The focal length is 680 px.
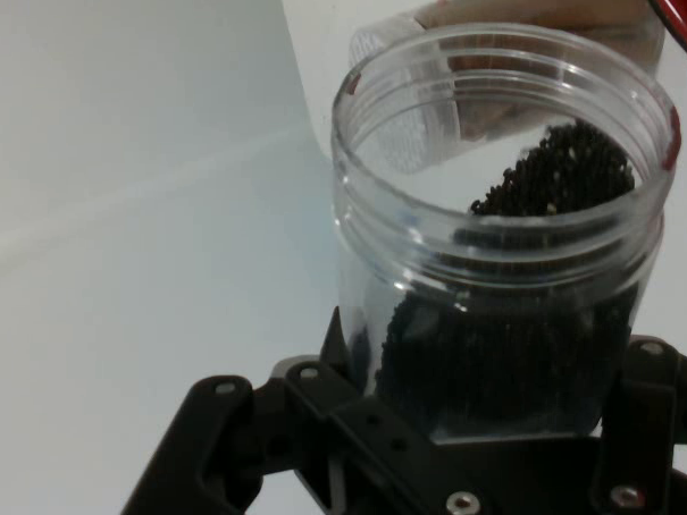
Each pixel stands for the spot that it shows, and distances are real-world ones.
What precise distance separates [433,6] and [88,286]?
696 millimetres

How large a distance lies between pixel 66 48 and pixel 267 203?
343 millimetres

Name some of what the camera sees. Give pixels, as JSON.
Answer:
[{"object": "jar", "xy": [504, 229]}]

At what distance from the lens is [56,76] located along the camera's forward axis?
783 mm

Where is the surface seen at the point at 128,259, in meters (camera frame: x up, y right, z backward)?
(-0.002, -0.283, -0.909)

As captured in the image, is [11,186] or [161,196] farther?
[161,196]

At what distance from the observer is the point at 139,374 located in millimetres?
773

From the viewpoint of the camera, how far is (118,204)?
92.8 centimetres

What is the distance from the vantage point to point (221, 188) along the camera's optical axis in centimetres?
103.9

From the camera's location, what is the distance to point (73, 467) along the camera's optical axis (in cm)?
68.7

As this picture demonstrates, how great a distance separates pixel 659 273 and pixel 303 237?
1.993ft

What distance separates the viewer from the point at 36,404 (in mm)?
737

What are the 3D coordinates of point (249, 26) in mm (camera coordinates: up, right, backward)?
(307, -125, -912)

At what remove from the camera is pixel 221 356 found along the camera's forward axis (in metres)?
0.783

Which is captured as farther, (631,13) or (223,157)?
(223,157)

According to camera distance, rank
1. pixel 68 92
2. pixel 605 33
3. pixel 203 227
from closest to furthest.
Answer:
pixel 605 33 → pixel 68 92 → pixel 203 227

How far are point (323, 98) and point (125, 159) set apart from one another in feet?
1.059

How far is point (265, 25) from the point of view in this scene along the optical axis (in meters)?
0.927
